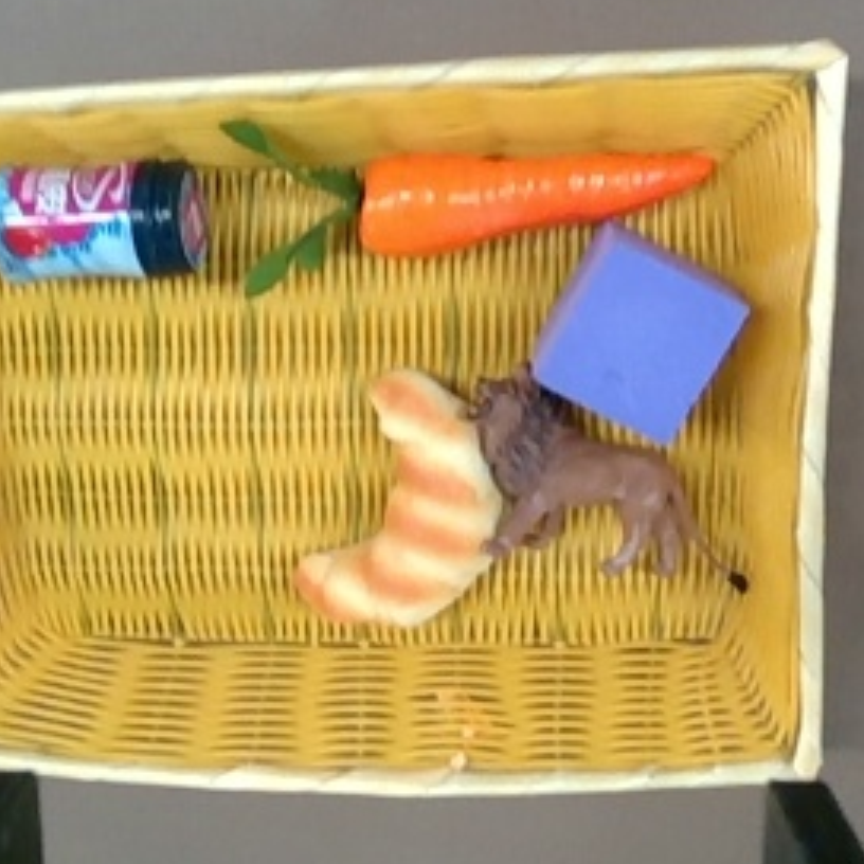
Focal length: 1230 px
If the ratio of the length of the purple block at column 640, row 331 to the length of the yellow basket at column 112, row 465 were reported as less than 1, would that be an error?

No

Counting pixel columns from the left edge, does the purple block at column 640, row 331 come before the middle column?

No

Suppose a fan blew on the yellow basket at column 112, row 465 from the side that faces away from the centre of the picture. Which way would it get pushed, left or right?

Right

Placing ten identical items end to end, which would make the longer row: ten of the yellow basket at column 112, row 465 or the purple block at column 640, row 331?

The yellow basket

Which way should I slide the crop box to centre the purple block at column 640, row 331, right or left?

Right

